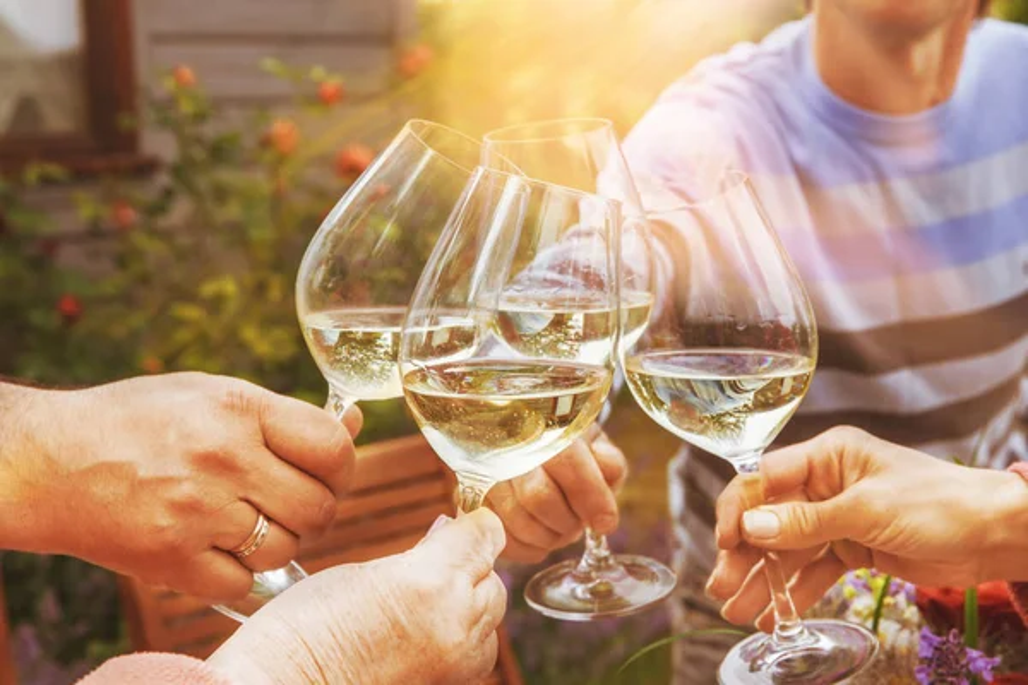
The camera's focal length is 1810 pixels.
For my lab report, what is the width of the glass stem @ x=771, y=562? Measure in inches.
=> 0.3 inches.
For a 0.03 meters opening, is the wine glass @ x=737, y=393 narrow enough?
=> No.
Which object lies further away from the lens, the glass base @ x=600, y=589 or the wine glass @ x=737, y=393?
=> The glass base.
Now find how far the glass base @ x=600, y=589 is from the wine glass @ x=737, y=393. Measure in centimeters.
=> 17.1 centimeters.
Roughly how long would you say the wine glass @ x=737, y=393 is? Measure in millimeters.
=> 216 millimeters.
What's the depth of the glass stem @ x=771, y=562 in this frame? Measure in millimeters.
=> 799 millimeters.
